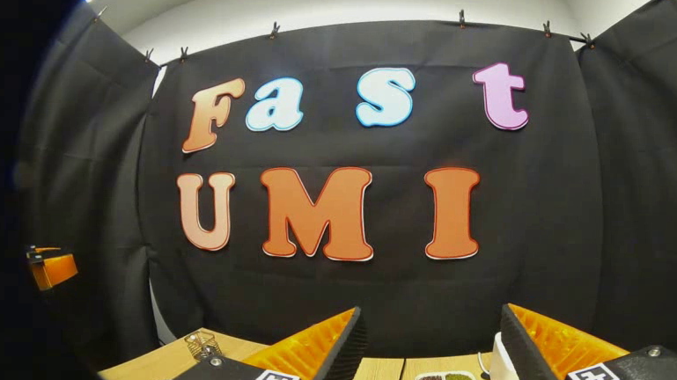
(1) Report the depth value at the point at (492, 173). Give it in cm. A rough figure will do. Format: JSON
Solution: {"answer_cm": 77}
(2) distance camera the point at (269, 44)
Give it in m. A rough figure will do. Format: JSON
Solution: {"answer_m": 1.04}
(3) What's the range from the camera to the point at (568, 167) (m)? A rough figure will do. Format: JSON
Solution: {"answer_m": 0.71}
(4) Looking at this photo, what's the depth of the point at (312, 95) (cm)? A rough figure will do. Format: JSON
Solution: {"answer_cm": 94}
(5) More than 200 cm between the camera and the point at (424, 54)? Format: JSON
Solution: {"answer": false}
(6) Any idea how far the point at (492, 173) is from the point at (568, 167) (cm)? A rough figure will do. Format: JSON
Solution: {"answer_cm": 29}
